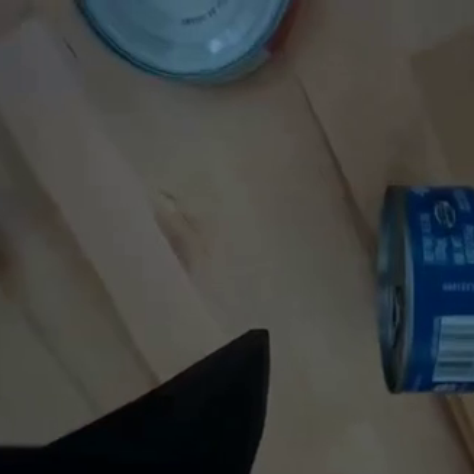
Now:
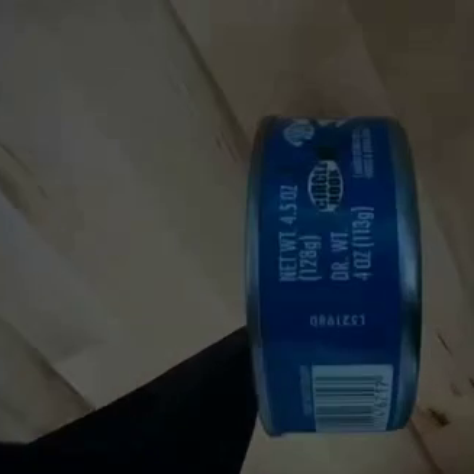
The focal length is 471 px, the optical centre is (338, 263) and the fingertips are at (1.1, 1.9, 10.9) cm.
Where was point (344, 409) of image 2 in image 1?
[457, 352]
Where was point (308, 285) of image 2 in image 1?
[440, 267]
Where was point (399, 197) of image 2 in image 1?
out of view
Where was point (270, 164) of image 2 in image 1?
[410, 204]
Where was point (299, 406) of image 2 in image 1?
[428, 350]
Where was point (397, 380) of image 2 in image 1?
out of view
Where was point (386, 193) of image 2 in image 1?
out of view
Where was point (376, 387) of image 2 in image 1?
out of view
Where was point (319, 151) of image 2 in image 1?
[437, 197]
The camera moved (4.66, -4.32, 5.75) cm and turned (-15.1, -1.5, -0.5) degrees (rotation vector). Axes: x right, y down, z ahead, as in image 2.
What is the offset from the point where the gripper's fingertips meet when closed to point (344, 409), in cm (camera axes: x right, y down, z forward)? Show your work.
In image 1: (457, 352)
Lens distortion: small
Corrected for the turn = (457, 352) rotated by (15.1, 1.5, 0.5) degrees = (468, 228)
Disparity in y = 228 - 409 = -181 px
Pixels from centre = 228 - 263 = -35 px
Depth = (focal length * move down - pixels from centre * move ahead) / disparity = (471 * (-4.32) - (-35) * 5.75) / (-181) = (-2034.72 - (-201.25)) / (-181) = -1833.47 / (-181) = 10.1 cm
Right of the camera = (x - centre x) * depth / focal length = (344 - 338) * 10.1 / 471 = 0.1 cm
Down from the camera = (y - centre y) * depth / focal length = (409 - 263) * 10.1 / 471 = 3.1 cm
From the fingertips = (right, down, depth) - fingertips = (0.1, 3.1, 10.1) - (1.1, 1.9, 10.9) = (-1.0, 1.2, -0.8) cm
Between the fingers? yes
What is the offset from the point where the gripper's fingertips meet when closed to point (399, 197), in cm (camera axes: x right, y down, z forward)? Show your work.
In image 1: out of view, so can't triangulate
Depth by eye ~ 9.0 cm
Right of the camera = (x - centre x) * depth / focal length = (399 - 338) * 9.0 / 471 = 1.2 cm
Down from the camera = (y - centre y) * depth / focal length = (197 - 263) * 9.0 / 471 = -1.3 cm
From the fingertips = (right, down, depth) - fingertips = (1.2, -1.3, 9.0) - (1.1, 1.9, 10.9) = (0.1, -3.2, -1.9) cm
Between the fingers? no
